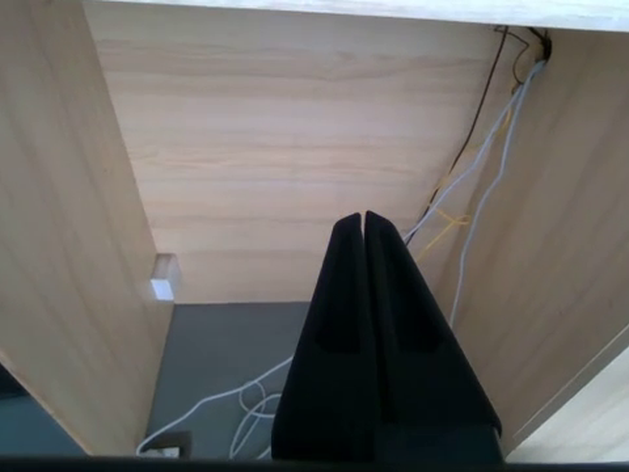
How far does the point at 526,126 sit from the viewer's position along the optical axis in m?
0.77

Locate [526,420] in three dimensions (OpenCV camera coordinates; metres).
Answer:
(0.371, 0.324, 0.758)

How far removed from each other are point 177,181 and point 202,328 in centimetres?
41.7

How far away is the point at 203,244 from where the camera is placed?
1.04m

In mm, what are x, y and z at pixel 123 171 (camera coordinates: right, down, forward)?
(-354, -119, 838)

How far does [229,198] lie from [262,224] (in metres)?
0.10

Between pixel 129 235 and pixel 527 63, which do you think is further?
pixel 129 235

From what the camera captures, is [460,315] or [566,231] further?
[460,315]

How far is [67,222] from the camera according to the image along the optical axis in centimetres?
64.6

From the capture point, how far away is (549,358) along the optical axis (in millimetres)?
702

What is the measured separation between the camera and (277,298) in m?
1.21

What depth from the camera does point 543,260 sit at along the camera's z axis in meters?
0.72

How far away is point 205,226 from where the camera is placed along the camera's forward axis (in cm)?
100.1

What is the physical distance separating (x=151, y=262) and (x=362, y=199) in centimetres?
48.8

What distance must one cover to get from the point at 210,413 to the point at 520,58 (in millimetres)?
953

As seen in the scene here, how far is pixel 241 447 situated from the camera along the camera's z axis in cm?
96.7

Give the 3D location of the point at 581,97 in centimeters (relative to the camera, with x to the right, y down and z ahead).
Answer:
(39.2, -20.3, 64.3)

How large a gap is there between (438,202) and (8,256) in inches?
30.28

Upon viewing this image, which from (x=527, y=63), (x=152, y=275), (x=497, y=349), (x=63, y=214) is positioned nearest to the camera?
(x=63, y=214)

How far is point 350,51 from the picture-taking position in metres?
0.75

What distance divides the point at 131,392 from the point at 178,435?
164 mm

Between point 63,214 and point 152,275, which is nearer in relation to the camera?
point 63,214

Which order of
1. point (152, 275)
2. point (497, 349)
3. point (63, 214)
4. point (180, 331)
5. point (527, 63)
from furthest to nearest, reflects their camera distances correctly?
point (180, 331)
point (152, 275)
point (497, 349)
point (527, 63)
point (63, 214)
